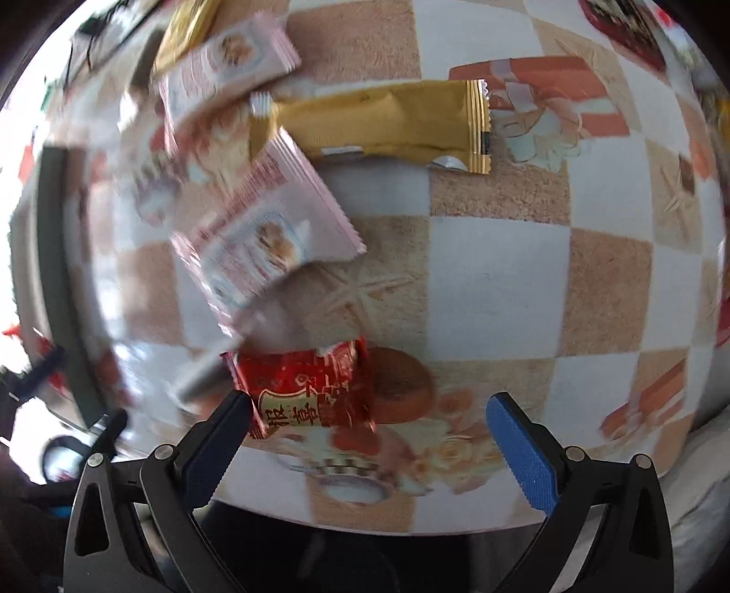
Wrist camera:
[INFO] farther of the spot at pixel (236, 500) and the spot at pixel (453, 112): The spot at pixel (236, 500).
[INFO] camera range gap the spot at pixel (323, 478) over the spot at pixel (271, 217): 4.9 centimetres.
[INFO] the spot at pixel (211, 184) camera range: 11.6 centimetres.
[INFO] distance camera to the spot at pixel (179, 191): 12.0 centimetres.
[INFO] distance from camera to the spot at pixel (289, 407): 10.8 centimetres.
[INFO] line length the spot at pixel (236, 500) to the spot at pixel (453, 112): 29.7 centimetres.
